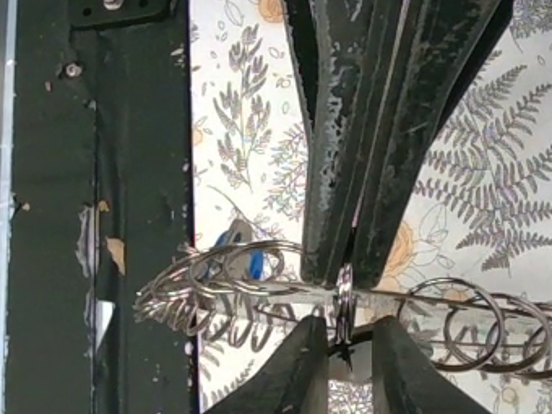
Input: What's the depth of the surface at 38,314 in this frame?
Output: 45.2 centimeters
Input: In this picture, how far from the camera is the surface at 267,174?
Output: 44.1 centimeters
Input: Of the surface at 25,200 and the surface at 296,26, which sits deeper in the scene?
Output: the surface at 25,200
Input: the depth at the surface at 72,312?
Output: 44.6 centimeters
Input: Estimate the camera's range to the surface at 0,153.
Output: 49.0 centimeters
